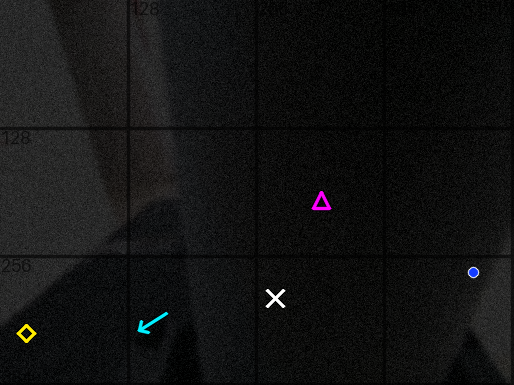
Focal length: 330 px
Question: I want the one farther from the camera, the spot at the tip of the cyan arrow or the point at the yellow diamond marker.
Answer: the point at the yellow diamond marker

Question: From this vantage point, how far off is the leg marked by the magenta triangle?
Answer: 4.5 cm

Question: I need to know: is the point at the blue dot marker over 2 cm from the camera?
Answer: yes

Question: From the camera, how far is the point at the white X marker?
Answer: 5.3 cm

